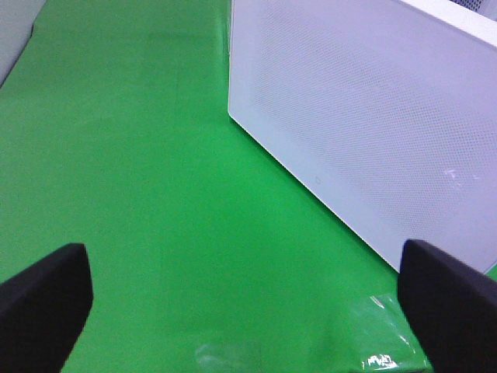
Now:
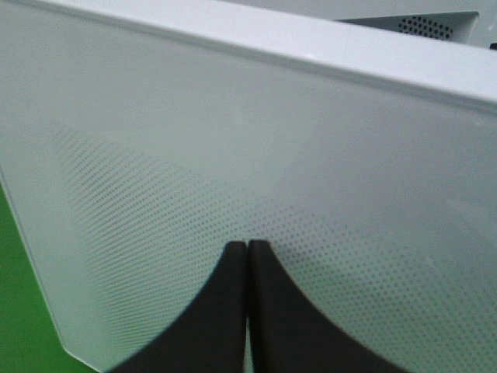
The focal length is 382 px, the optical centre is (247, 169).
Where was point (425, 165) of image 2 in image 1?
out of view
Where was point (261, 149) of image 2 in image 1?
out of view
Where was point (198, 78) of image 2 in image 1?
out of view
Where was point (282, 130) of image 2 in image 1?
out of view
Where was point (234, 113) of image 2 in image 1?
out of view
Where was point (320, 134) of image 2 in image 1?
out of view
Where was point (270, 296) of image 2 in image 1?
on the gripper
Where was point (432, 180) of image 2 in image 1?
out of view
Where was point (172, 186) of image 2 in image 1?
out of view
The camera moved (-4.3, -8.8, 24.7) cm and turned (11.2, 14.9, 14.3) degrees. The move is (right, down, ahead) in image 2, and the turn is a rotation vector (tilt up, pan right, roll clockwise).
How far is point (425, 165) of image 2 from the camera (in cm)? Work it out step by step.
In image 1: out of view, so can't triangulate
Depth by eye ≈ 8.8 cm
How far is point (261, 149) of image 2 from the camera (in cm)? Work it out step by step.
In image 1: out of view, so can't triangulate
Depth by eye ≈ 10.6 cm
